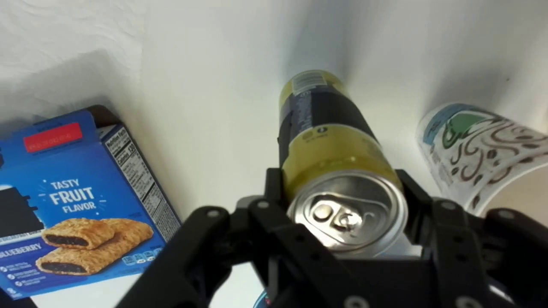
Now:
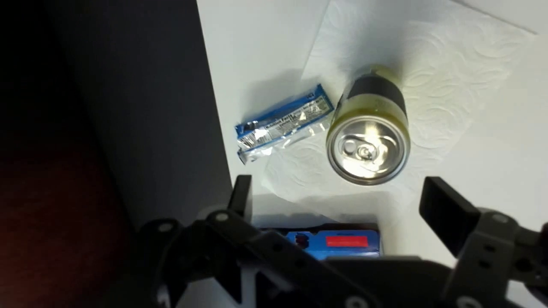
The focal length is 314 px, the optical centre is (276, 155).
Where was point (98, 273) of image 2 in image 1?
out of view
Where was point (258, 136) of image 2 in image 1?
out of view
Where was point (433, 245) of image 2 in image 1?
[200, 128]
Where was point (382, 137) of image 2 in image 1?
moved
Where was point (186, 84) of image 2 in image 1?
out of view
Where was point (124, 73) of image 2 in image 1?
out of view
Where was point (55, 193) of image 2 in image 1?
out of view
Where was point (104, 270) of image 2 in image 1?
out of view
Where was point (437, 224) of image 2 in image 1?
on the gripper
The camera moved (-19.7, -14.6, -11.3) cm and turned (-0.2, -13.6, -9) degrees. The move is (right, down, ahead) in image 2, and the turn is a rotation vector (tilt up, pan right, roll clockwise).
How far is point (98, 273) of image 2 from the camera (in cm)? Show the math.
Same point in image 1: out of view, so can't triangulate
Depth by eye: about 81.9 cm
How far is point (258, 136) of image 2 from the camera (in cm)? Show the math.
Same point in image 1: out of view, so can't triangulate
Depth by eye: about 36.5 cm
